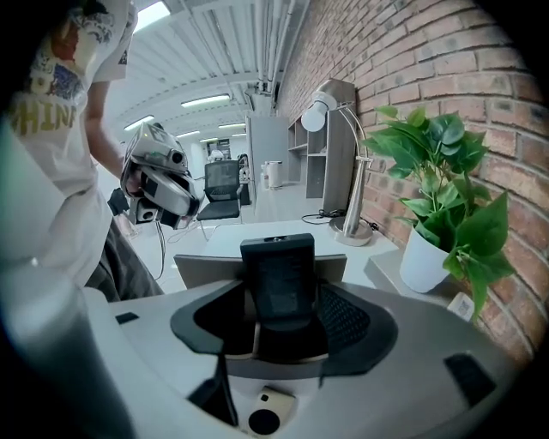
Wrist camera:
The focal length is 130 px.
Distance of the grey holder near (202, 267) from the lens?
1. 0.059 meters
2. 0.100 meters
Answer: 2.
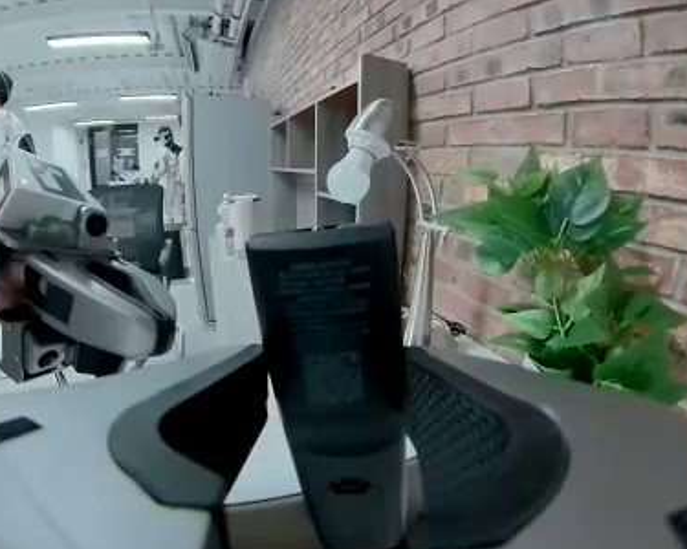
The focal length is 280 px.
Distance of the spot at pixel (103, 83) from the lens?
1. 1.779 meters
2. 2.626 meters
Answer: 2.
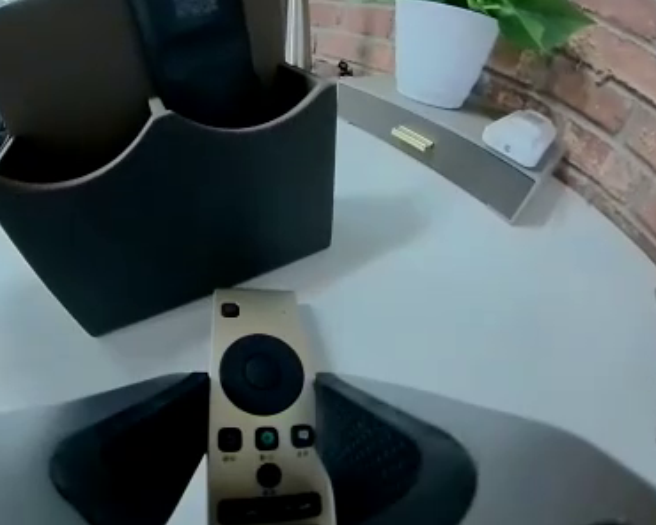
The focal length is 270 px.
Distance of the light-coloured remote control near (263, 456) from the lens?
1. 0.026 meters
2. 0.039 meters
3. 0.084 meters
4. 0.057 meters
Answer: 3.
